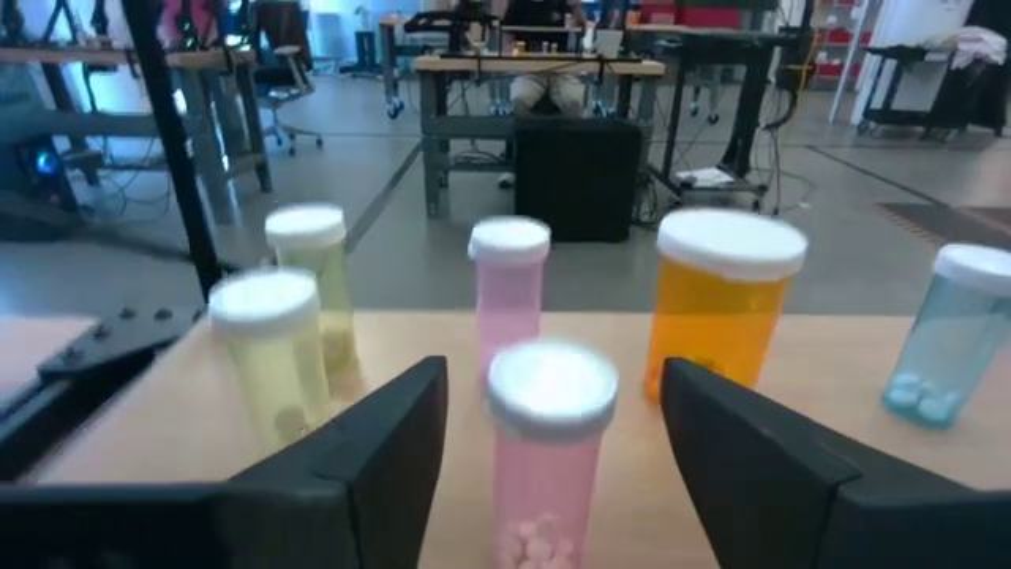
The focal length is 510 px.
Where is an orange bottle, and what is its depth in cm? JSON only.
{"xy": [722, 308], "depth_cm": 16.2}
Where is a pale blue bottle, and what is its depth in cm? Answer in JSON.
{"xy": [951, 331], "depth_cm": 17.0}
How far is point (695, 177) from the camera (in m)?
2.948
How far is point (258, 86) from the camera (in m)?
3.463
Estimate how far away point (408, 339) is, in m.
0.228
